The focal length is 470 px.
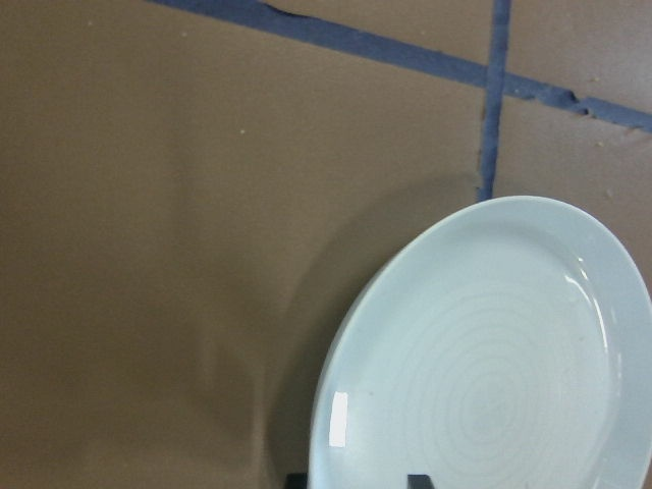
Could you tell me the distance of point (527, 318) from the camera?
0.216 metres

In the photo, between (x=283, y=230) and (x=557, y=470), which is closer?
(x=283, y=230)

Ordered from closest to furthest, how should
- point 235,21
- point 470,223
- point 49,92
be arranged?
point 49,92
point 235,21
point 470,223

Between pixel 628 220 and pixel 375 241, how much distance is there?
15.1cm

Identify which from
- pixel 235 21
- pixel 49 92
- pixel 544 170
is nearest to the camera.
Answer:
pixel 49 92

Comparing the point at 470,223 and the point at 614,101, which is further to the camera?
the point at 614,101

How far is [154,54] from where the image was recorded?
0.149 metres

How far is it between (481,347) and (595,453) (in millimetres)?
96

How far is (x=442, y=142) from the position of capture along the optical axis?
196 mm

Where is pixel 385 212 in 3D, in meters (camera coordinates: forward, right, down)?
(0.186, 0.023, -0.014)

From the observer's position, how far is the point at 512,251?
0.207m

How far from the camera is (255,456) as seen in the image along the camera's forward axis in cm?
16.9

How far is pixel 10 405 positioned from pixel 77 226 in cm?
5.6

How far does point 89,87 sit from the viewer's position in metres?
0.142

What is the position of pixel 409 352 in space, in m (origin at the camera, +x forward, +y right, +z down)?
(0.190, 0.033, 0.042)

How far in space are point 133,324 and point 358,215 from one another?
0.287 feet

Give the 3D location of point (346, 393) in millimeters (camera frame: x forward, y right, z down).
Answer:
(179, 8, 55)

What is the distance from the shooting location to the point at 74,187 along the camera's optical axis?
5.59 inches

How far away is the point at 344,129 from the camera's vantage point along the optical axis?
177mm

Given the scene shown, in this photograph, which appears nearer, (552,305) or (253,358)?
(253,358)

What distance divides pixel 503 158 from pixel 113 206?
15.9cm

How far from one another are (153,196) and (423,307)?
0.110 meters

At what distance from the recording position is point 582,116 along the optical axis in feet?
0.749
